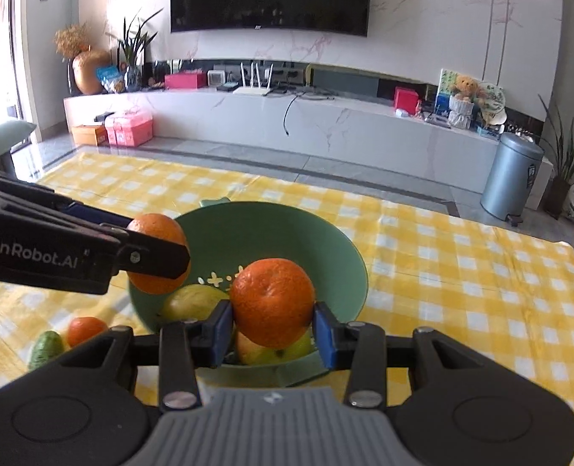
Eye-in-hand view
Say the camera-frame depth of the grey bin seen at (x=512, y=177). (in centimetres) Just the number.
120.8

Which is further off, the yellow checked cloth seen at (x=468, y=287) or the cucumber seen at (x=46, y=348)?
yellow checked cloth

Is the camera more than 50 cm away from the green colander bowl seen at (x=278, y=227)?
no

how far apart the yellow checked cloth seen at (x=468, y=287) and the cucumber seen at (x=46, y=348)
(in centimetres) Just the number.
47.5

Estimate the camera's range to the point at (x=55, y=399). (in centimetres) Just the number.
4.5

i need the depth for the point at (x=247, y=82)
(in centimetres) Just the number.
179.0

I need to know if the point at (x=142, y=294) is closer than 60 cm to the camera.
yes

